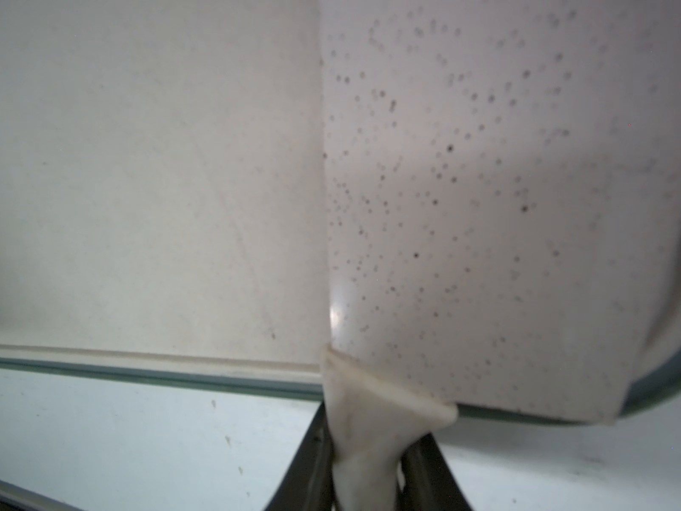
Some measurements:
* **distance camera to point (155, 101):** 8.2 cm
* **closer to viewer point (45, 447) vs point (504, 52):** point (504, 52)
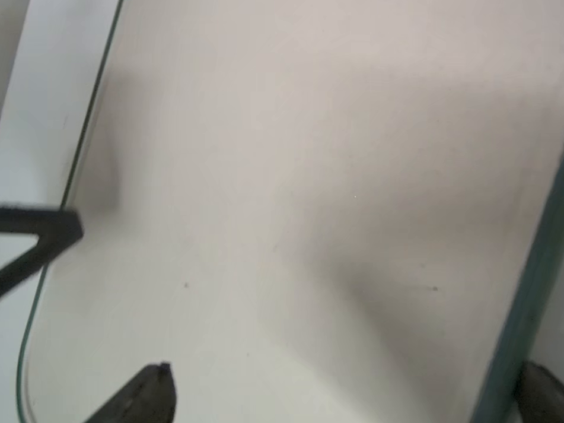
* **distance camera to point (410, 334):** 11.0 cm
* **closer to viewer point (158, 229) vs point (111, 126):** point (158, 229)
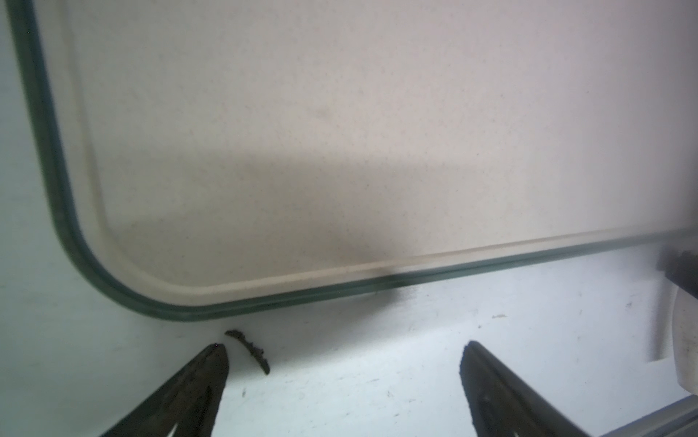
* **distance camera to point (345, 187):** 9.9 cm
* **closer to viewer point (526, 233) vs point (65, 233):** point (65, 233)
